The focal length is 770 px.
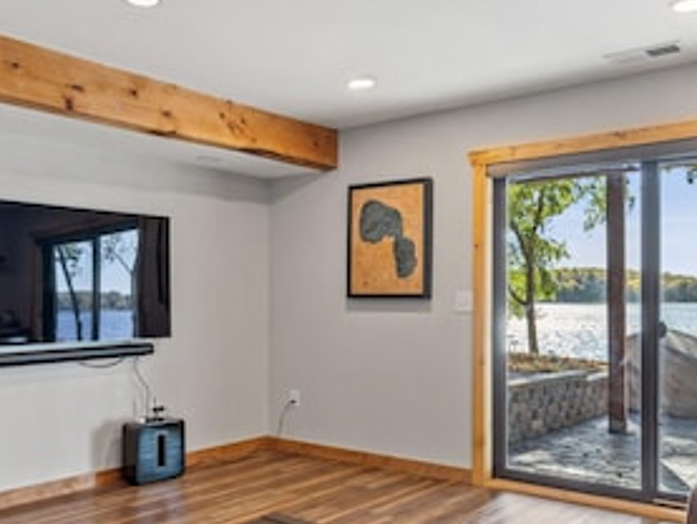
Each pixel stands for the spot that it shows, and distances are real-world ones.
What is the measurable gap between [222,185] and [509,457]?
2727 millimetres

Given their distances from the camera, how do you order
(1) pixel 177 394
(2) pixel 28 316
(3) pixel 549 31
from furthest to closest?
(1) pixel 177 394 > (2) pixel 28 316 > (3) pixel 549 31

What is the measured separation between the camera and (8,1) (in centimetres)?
291

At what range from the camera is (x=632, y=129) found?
4315 mm

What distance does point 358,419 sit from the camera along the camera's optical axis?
5373mm

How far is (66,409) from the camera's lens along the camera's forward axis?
4.50 m

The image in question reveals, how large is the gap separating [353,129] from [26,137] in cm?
222

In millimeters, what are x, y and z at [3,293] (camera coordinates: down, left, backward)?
(176, 1924, -4092)

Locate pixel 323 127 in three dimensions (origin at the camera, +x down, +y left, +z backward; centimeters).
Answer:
(-94, 19, -536)

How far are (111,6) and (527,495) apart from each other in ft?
11.5

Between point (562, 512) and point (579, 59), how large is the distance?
2.39 metres

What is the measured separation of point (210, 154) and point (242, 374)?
1737 mm

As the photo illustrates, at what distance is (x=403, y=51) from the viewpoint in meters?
3.76

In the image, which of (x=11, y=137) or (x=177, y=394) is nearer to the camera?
(x=11, y=137)

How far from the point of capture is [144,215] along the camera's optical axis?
5002mm

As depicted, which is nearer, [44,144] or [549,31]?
[549,31]

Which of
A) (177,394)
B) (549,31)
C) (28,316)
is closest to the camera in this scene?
(549,31)

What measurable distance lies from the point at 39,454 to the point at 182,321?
4.43ft

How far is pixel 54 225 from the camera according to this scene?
4370 mm

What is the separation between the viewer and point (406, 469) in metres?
5.10

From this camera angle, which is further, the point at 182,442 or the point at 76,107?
the point at 182,442

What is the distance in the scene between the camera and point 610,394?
4.48 metres

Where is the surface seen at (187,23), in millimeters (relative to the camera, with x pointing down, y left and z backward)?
(-1024, 702, -3237)
